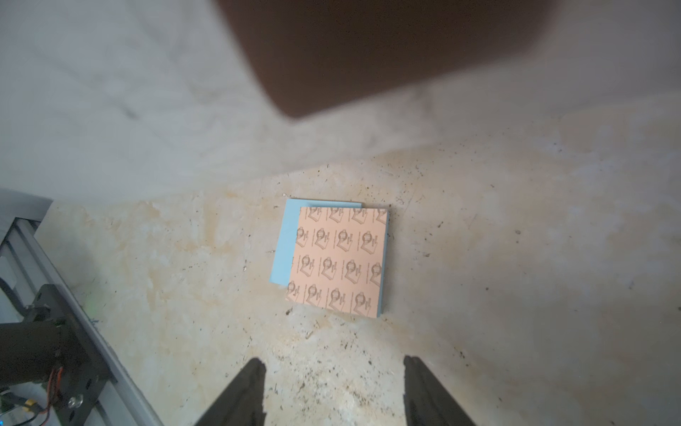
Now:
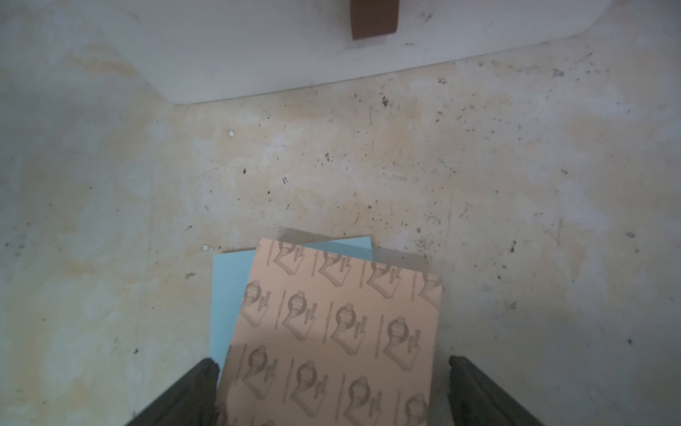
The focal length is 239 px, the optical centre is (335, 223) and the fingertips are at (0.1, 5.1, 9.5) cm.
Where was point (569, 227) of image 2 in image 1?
[480, 220]
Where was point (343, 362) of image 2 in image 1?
[343, 255]
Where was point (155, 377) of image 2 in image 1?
[255, 248]
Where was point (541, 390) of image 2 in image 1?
[426, 298]
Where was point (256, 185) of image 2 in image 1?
[313, 167]
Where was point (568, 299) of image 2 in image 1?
[460, 259]
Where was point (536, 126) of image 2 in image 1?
[487, 152]
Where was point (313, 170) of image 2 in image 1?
[343, 161]
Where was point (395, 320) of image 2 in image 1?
[365, 233]
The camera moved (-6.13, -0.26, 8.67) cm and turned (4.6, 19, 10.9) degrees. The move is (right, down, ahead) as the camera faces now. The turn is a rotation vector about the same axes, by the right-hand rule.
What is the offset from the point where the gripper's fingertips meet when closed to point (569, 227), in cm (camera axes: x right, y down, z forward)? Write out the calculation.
In image 1: (480, 220)
Lens distortion: small
Without the rotation = (480, 220) rotated by (-4.6, -19, -10.9) degrees = (386, 221)
Shift in x = 386 - 569 = -183 px
Pixels from centre = 386 - 335 = 51 px
Depth = (focal length * move right - pixels from centre * move ahead) / shift = (239 * (-6.13) - 51 * 8.67) / (-183) = (-1465.07 - 442.17) / (-183) = -1907.24 / (-183) = 10.4 cm
Right of the camera = (x - centre x) * depth / focal length = (569 - 335) * 10.4 / 239 = 10.2 cm
Down from the camera = (y - centre y) * depth / focal length = (227 - 223) * 10.4 / 239 = 0.2 cm
Offset = (right, down, depth) - fingertips = (10.2, 0.2, 10.4) - (0.1, 5.1, 9.5) = (10.1, -4.9, 0.9) cm
Between the fingers? no
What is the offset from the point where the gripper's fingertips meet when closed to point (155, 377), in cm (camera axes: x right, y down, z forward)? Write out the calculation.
In image 1: (255, 248)
Lens distortion: small, but non-square pixels can throw off triangulation
Depth by eye ≈ 10.7 cm
Right of the camera ≈ -8.1 cm
Down from the camera ≈ 6.4 cm
Offset = (right, down, depth) - fingertips = (-8.1, 6.4, 10.7) - (0.1, 5.1, 9.5) = (-8.2, 1.3, 1.2) cm
Between the fingers? no
